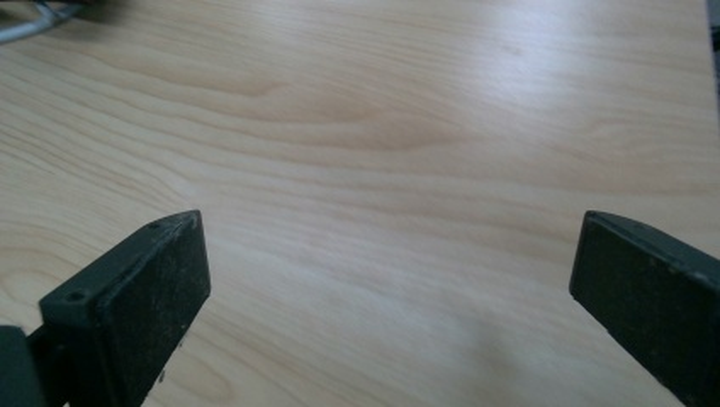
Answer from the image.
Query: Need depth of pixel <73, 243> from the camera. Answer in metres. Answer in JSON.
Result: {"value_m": 0.148}
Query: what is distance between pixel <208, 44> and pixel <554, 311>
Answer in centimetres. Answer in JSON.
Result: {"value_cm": 21.4}
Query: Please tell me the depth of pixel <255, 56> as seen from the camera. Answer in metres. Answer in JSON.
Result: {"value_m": 0.199}
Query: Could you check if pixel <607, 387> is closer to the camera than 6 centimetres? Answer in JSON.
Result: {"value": false}
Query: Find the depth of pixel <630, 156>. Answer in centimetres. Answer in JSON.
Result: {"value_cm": 16.2}
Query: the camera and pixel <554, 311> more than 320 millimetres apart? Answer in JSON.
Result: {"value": false}
